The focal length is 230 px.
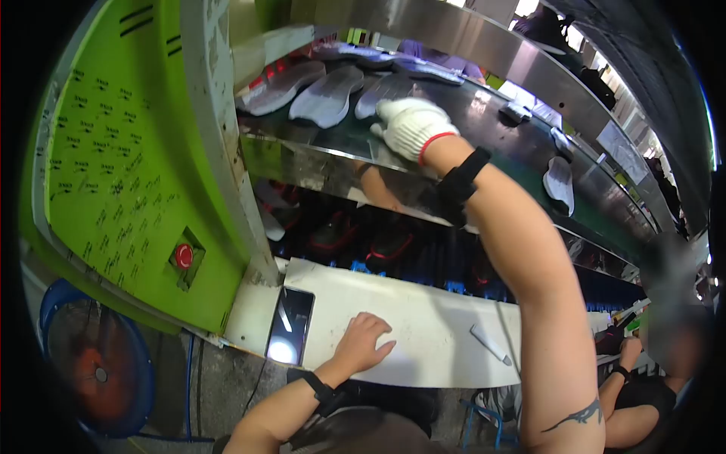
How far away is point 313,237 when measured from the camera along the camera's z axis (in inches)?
22.09

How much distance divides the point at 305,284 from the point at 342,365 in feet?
0.674

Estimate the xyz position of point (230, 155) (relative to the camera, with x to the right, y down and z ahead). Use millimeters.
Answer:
(-143, -68, 191)

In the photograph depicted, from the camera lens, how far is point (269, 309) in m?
0.442

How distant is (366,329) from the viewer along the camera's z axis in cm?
42.2

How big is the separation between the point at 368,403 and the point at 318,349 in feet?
0.905

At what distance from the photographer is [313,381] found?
334 millimetres

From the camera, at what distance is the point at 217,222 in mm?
353

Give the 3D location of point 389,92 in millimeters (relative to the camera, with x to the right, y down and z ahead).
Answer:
(33, -298, 469)

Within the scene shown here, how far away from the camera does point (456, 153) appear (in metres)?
0.248

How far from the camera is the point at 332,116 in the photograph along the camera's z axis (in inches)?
14.09

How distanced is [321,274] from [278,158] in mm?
277

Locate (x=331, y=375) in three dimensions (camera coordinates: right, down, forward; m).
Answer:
(-0.078, 0.272, 0.347)

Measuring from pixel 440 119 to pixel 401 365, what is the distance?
1.576 feet

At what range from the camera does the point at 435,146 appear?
0.254m

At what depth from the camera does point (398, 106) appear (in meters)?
0.281

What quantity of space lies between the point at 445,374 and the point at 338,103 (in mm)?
627
